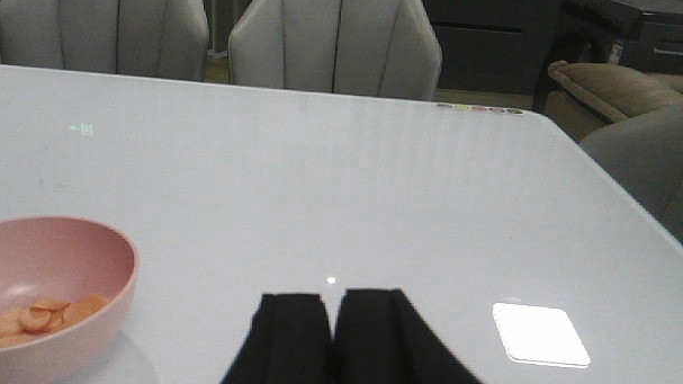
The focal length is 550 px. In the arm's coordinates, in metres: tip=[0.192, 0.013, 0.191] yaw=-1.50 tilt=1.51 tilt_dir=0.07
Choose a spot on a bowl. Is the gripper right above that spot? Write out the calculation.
Bowl: at (19, 261)
Spot straight below the gripper: (333, 333)
Error right in the picture ≈ -0.203 m
Error up in the picture ≈ 0.226 m
Picture right, in the arm's axes = (cos(yaw), sin(yaw)) = (cos(-1.50), sin(-1.50)) = (0.071, -0.997)
Picture up, in the arm's axes = (-sin(yaw), cos(yaw)) = (0.997, 0.071)
Move = error right * picture right + error up * picture up = -0.203 * (0.071, -0.997) + 0.226 * (0.997, 0.071) = (0.211, 0.218) m
Target = tip + move = (0.192, 0.013) + (0.211, 0.218) = (0.403, 0.231) m
Length of the move = sqrt(0.211^2 + 0.218^2) = 0.303 m
Lined up (within 0.02 m)? 0.303 >= 0.02, so no
